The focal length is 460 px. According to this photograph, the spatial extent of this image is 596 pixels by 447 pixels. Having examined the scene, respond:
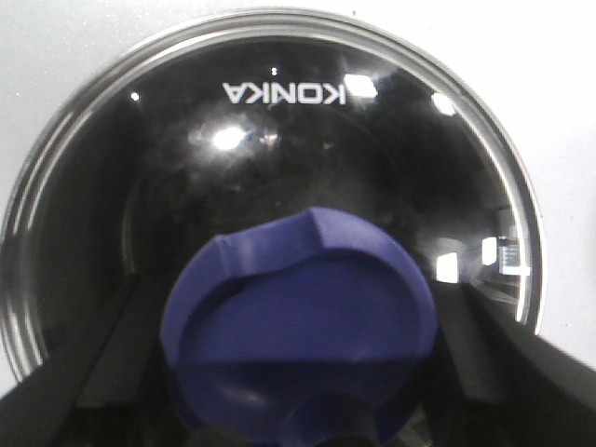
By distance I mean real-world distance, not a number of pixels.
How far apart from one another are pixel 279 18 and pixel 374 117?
45mm

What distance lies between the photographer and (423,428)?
108mm

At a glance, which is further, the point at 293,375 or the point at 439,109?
the point at 439,109

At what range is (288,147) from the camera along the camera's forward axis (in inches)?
5.92

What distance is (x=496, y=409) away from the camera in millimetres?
76

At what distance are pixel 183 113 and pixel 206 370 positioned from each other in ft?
0.29

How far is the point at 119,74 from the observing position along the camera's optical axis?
141 mm

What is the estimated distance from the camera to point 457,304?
0.10 m

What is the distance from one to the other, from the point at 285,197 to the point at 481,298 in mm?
74

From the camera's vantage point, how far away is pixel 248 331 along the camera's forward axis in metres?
0.08

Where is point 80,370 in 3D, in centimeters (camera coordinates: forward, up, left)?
(7.6, -2.8, 3.6)

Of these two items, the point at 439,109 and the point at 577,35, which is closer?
the point at 439,109

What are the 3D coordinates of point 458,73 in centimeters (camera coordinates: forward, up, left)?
(23.8, 6.7, -8.3)

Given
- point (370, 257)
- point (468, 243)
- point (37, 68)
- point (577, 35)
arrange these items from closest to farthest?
point (370, 257), point (468, 243), point (37, 68), point (577, 35)

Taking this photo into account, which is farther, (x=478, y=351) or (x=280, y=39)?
(x=280, y=39)

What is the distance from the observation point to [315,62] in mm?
149

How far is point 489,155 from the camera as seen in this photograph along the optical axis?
0.492ft

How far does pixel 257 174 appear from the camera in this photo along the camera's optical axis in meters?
0.15

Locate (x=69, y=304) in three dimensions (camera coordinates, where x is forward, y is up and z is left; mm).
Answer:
(137, -30, 68)

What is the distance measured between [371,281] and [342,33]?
9.5 centimetres

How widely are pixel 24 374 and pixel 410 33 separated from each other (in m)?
0.22

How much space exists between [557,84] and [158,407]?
0.25m

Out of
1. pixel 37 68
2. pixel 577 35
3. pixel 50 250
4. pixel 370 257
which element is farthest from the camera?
pixel 577 35
